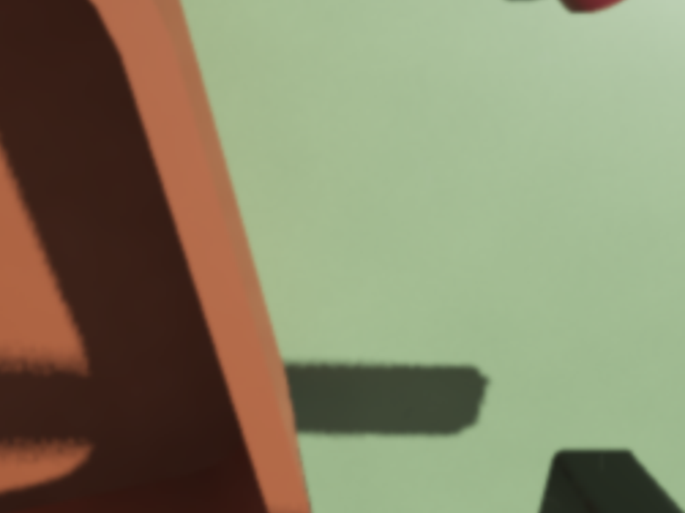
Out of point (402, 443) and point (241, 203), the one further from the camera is point (402, 443).
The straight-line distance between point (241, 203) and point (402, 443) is 47 millimetres.
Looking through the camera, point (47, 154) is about 102 millimetres away.
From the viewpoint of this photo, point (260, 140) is 109 millimetres away.
